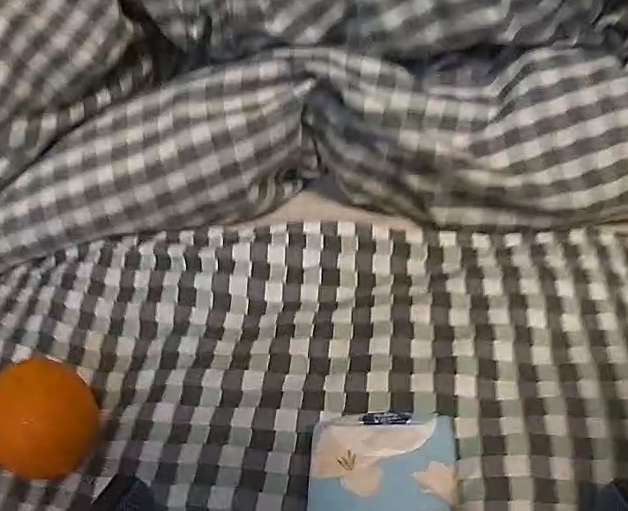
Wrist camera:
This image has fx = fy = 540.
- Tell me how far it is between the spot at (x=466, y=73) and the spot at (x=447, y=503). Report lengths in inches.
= 9.5
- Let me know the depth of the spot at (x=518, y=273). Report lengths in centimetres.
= 26.9
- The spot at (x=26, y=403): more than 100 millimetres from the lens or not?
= yes
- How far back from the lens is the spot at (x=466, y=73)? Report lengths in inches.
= 11.9
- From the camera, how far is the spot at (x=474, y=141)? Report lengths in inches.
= 11.5
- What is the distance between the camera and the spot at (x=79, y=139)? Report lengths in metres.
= 0.300
